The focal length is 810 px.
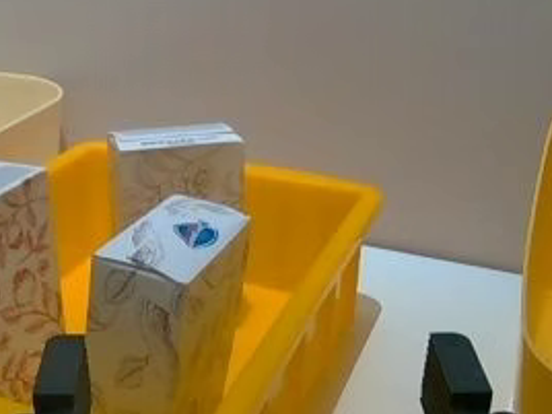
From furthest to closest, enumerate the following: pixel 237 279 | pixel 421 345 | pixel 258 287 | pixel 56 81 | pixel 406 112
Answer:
1. pixel 56 81
2. pixel 406 112
3. pixel 258 287
4. pixel 421 345
5. pixel 237 279

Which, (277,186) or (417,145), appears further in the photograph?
(417,145)

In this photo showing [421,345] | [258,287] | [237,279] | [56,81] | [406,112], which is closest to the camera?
[237,279]

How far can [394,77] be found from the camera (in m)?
0.488

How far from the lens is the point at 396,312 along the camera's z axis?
18.03 inches

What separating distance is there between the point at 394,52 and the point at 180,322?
274 millimetres

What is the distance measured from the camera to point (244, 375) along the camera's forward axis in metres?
0.268

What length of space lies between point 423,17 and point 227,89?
13.2 centimetres

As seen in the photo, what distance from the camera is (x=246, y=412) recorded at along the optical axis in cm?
25.0

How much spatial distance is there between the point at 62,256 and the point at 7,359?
130 millimetres

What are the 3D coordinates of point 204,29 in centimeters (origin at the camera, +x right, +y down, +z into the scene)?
(-4.6, -11.3, 51.4)

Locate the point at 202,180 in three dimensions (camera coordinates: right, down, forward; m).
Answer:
(-0.035, -0.013, 0.385)

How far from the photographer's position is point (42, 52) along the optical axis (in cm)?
56.0

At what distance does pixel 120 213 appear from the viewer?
37.9cm

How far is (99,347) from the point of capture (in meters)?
0.277

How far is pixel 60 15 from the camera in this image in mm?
544

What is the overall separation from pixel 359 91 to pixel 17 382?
0.888 feet

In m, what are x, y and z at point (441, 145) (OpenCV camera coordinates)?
(0.098, -0.037, 0.495)

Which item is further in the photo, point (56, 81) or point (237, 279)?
point (56, 81)

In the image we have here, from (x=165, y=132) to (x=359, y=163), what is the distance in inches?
6.54

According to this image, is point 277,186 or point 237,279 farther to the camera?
point 277,186

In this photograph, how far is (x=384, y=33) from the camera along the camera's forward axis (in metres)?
0.480

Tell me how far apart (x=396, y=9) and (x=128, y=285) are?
0.911 ft
